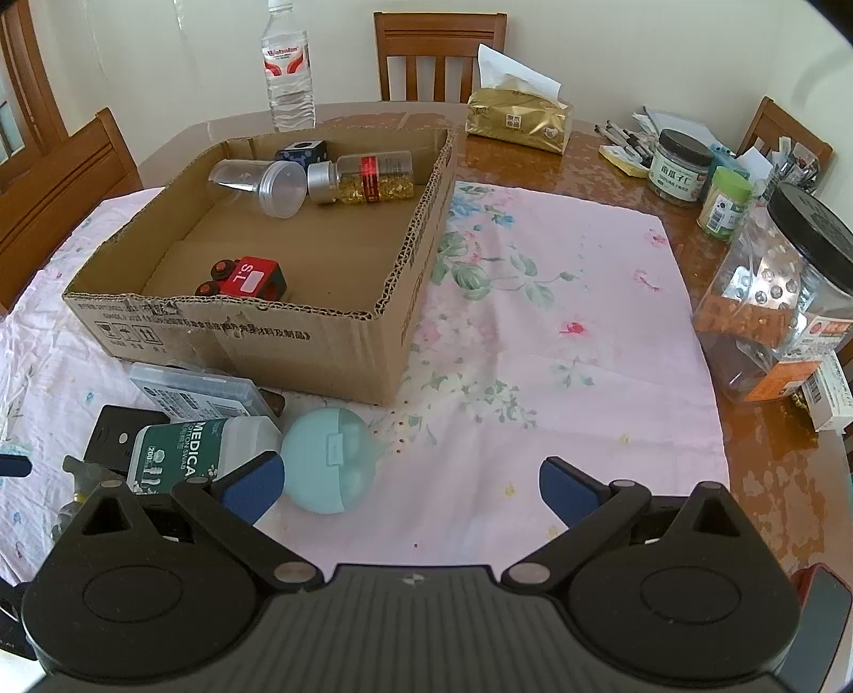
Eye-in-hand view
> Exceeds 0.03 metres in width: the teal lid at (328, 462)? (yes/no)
Yes
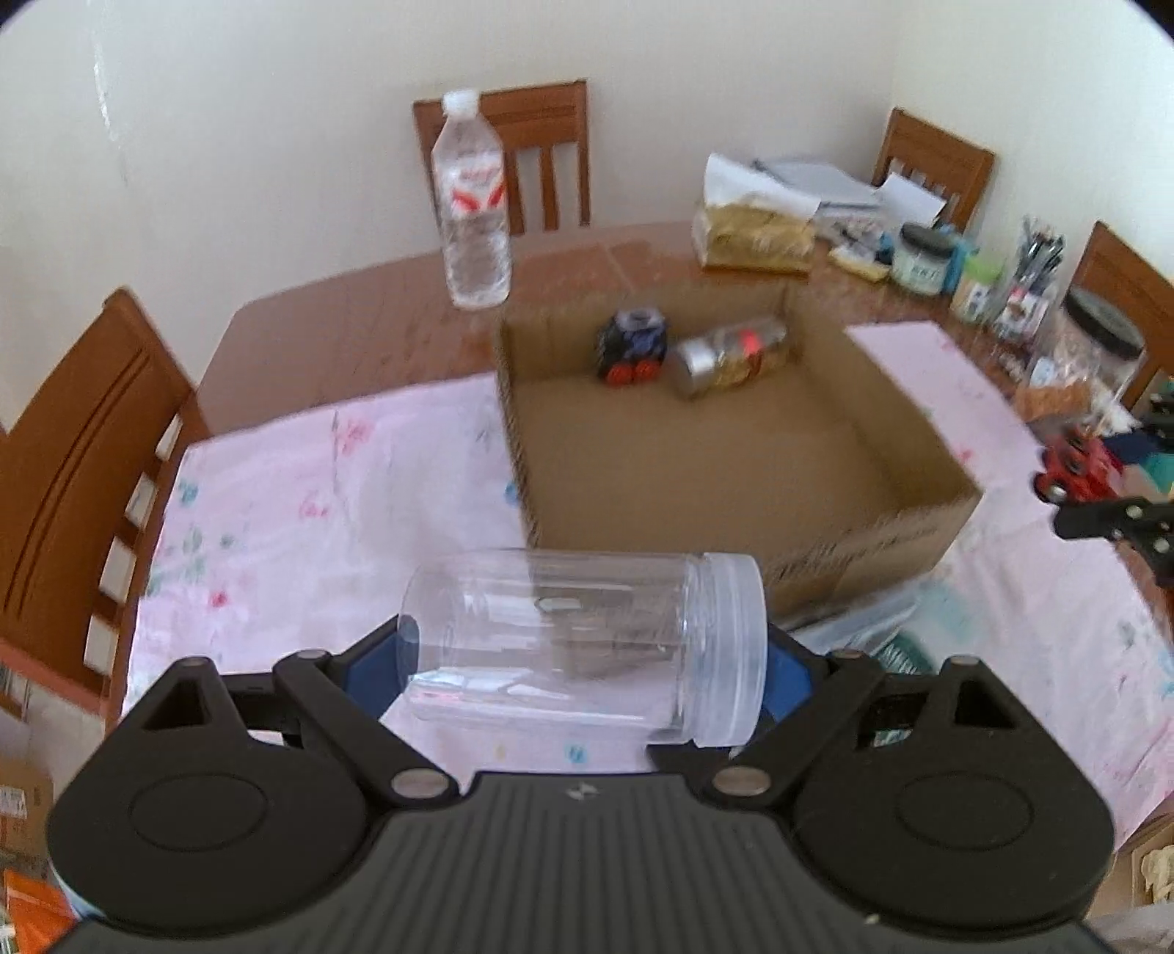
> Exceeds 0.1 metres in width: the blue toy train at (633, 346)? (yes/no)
No
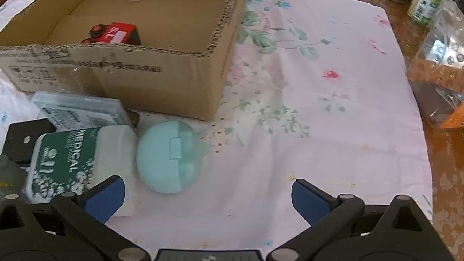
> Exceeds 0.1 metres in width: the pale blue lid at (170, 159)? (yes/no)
No
